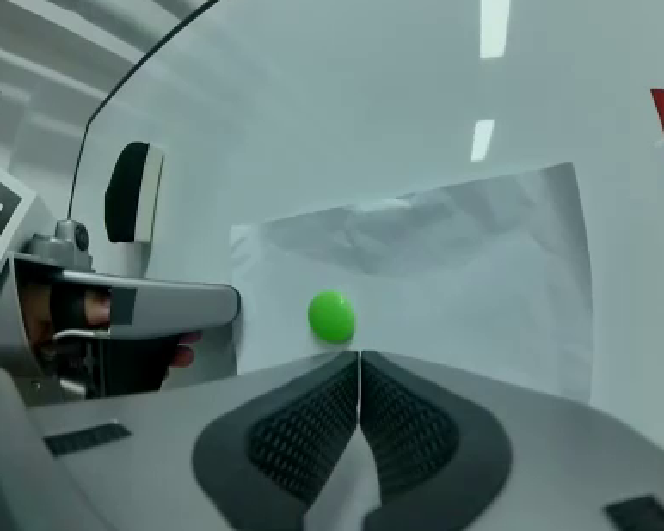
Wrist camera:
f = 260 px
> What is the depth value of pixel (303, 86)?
0.169 metres
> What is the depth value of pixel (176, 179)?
0.244 metres
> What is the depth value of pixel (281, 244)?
0.176 metres
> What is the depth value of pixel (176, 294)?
0.139 metres
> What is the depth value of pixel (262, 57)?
0.192 metres
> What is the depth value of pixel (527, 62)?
0.097 metres
